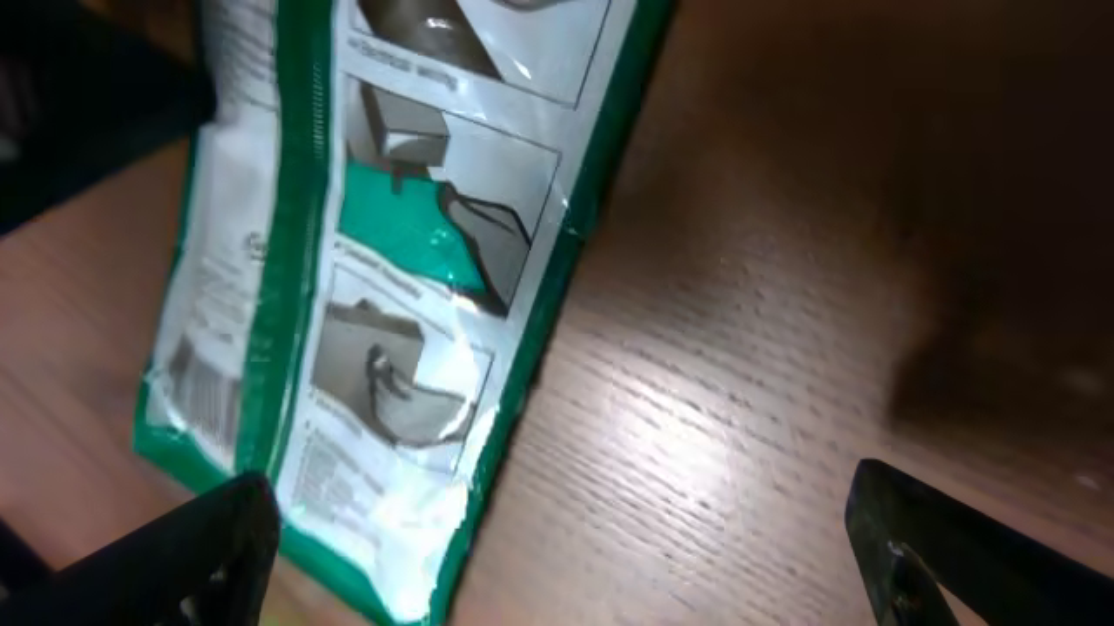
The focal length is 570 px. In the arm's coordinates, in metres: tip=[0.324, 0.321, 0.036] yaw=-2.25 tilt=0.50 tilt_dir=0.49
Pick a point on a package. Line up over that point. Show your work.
Package: pixel (402, 261)
Going straight down, the gripper lands at: (637, 419)
Offset right in the image ≈ -0.066 m
Offset up in the image ≈ 0.033 m
Image right, in the arm's axes = (cos(yaw), sin(yaw)) = (cos(-2.25), sin(-2.25)) = (-0.628, -0.778)
Image up, in the arm's axes = (-sin(yaw), cos(yaw)) = (0.778, -0.628)
Move = offset right × image right + offset up × image up = -0.066 × (-0.628, -0.778) + 0.033 × (0.778, -0.628) = (0.067, 0.031) m
Goal = tip + move = (0.324, 0.321) + (0.067, 0.031) = (0.391, 0.352) m
Length of the move = √(0.067² + 0.031²) = 0.074 m
Lined up before moving (within 0.02 m)? 0.074 ≥ 0.02, so no
